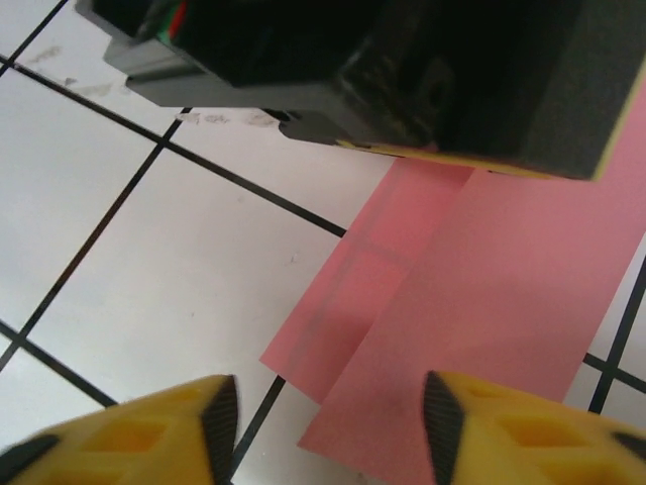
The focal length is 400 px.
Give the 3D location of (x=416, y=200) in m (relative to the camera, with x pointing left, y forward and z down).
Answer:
(-0.038, 0.162, -0.019)

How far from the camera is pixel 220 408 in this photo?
80mm

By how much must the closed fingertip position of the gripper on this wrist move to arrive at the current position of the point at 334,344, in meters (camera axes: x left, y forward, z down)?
(-0.002, 0.055, 0.002)

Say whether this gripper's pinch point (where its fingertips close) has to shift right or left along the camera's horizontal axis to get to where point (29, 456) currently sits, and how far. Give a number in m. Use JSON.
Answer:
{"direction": "left", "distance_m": 0.046}

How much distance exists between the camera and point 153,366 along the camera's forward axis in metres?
0.151

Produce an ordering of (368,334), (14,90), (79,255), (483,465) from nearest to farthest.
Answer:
(483,465), (368,334), (79,255), (14,90)

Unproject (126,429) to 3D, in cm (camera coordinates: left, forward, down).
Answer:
(3.5, 7.0, 3.2)

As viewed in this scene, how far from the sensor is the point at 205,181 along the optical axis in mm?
172

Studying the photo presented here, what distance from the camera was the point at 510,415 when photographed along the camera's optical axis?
2.71 inches

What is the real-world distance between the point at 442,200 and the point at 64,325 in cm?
16.0

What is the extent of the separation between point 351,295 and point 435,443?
0.237 feet

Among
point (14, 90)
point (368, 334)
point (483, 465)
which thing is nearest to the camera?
point (483, 465)

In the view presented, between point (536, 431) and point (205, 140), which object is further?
point (205, 140)

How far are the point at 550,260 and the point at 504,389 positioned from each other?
8.9 cm

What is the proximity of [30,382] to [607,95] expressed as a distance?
0.196m

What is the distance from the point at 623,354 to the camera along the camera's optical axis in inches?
5.50

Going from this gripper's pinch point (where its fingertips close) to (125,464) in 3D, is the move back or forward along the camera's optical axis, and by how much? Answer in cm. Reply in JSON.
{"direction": "back", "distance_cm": 3.6}

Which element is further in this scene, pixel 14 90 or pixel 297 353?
pixel 14 90

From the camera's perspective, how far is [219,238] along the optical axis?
0.164 m

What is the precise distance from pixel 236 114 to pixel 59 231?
9.2cm

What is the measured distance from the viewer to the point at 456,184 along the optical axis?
0.533 ft

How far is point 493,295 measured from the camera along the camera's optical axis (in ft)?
0.481

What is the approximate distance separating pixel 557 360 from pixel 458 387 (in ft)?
0.268

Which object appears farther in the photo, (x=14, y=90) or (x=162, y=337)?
(x=14, y=90)

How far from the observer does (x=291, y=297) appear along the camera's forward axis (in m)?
0.154

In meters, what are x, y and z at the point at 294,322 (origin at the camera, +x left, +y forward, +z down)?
(0.011, 0.152, 0.029)

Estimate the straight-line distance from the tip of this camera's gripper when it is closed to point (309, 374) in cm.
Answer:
5.4
